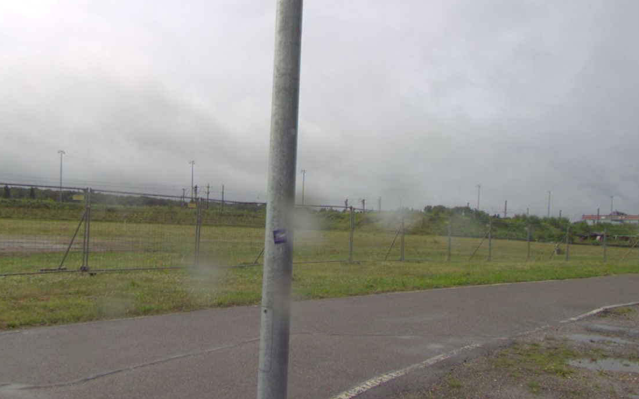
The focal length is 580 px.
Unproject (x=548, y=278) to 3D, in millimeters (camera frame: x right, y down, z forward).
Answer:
(6846, 2345, 18925)

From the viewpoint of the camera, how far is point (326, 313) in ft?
29.5

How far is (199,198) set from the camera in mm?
15270

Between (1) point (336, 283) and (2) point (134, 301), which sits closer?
(2) point (134, 301)

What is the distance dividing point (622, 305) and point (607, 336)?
4288mm

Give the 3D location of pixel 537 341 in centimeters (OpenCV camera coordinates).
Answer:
(294, 189, 847)

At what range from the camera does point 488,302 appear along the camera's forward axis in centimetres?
1206

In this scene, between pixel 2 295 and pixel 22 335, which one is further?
pixel 2 295

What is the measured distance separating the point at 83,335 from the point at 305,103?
423cm

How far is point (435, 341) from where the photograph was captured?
25.2 ft

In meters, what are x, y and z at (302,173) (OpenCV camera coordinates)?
(-0.10, -0.13, 3.23)

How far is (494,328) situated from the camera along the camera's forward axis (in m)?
9.09

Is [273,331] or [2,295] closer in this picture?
[273,331]

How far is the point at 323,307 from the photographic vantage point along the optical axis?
951 cm

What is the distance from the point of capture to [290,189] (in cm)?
323

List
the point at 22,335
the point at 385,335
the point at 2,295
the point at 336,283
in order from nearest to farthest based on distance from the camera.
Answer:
the point at 22,335 → the point at 385,335 → the point at 2,295 → the point at 336,283

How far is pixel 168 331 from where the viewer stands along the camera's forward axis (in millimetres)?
6588

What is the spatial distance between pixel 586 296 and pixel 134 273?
10.5 m

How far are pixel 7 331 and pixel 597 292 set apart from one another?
14253mm

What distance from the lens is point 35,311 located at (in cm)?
709

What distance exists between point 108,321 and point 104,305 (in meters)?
0.66

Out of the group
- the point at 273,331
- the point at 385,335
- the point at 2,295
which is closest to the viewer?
the point at 273,331

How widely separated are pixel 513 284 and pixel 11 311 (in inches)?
500
